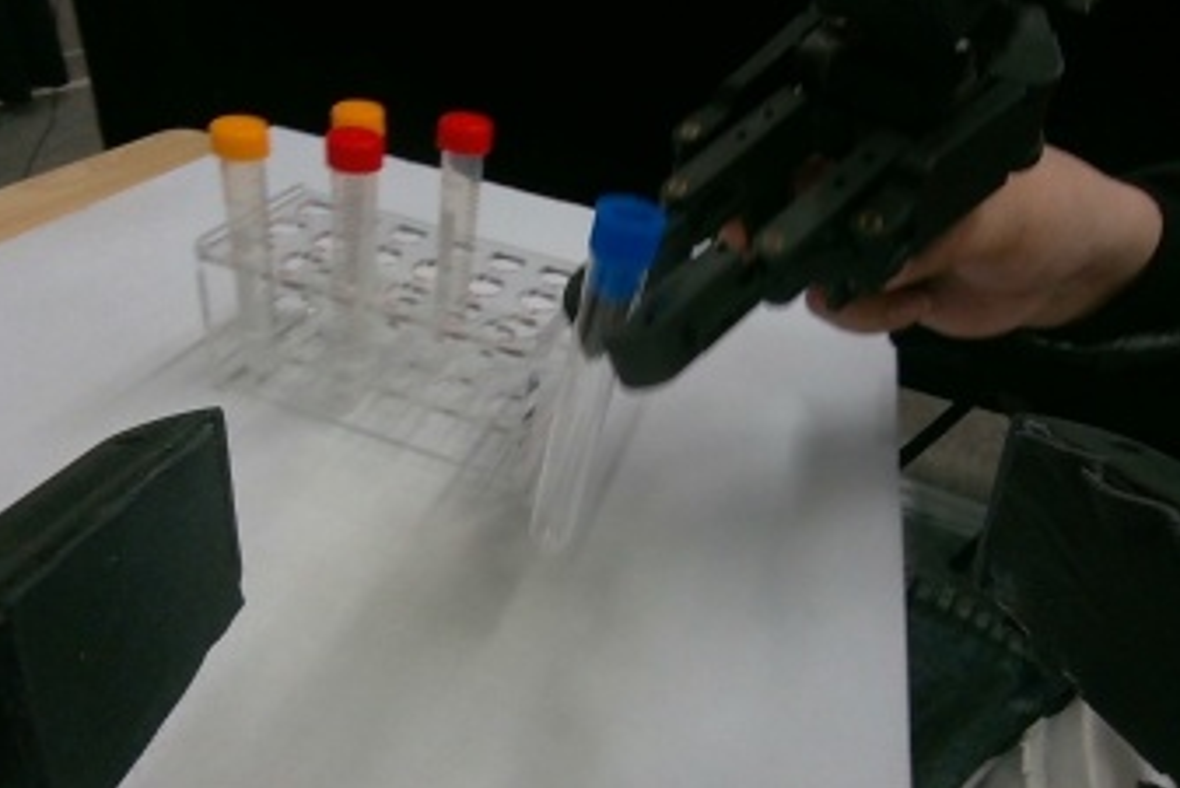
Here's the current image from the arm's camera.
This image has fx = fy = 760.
Q: How long is the blue cap at (625, 236) physically?
(A) 1.7 inches
(B) 0.9 inches
A: (B) 0.9 inches
Q: Edge to edge, how wide is the blue cap at (625, 236)?
A: 0.6 inches
Q: The blue cap at (625, 236) — depth?
(A) 6.8 inches
(B) 9.8 inches
(C) 4.7 inches
(D) 14.2 inches
A: (A) 6.8 inches
Q: What's the depth of the red cap at (467, 127) in this frame?
(A) 12.0 inches
(B) 4.9 inches
(C) 7.6 inches
A: (A) 12.0 inches
